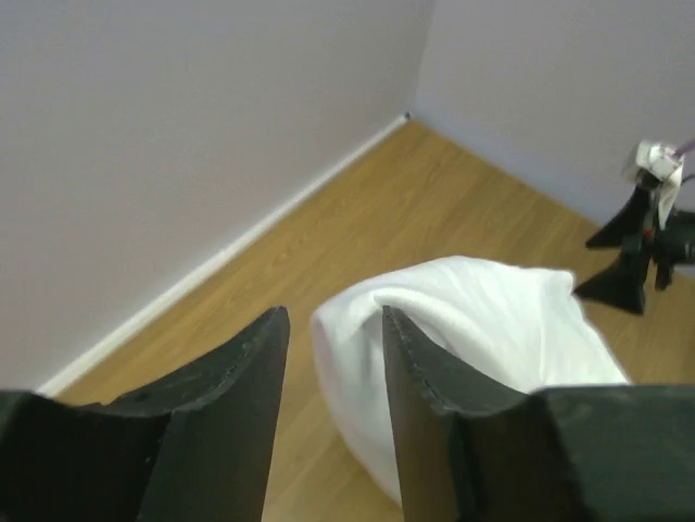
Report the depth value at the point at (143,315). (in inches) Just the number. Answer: 25
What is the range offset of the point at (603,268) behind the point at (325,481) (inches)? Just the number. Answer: 9
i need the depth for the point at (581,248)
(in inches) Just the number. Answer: 31
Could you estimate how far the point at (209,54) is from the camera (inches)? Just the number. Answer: 18
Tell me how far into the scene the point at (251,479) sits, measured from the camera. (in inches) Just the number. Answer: 4
